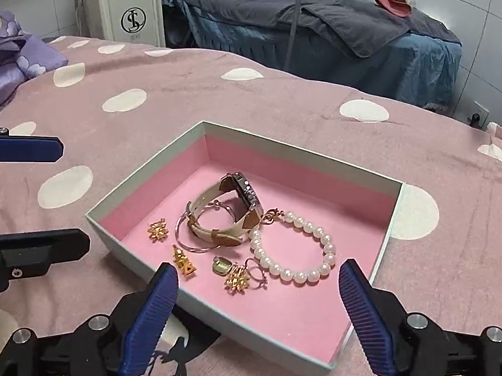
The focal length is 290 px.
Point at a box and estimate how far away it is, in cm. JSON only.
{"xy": [300, 328], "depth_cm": 17.8}
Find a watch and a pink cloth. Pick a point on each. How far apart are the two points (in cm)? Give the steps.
Watch: at (232, 236), depth ≈ 21.5 cm
Pink cloth: at (492, 217), depth ≈ 22.1 cm
Gap in the image plane ≈ 25.3 cm
Depth gap = 22.1 − 21.5 = 0.6 cm
Straight-line distance = √(gap in the image plane² + depth gap²) = √(25.3² + 0.6²) = 25.3 cm
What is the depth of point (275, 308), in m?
0.191
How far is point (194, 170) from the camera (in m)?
0.297
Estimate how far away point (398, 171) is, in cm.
28.2
